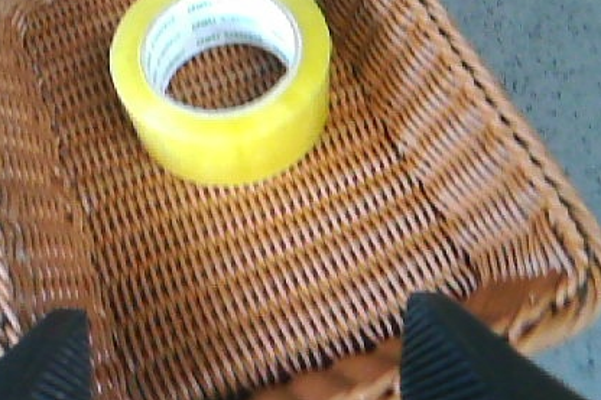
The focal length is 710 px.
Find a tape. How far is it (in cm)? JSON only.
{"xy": [202, 9], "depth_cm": 37.8}
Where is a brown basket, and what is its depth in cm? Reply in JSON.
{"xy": [241, 305], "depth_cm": 33.7}
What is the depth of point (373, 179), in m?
0.362
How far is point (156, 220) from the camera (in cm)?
36.4
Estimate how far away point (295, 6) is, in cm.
35.8
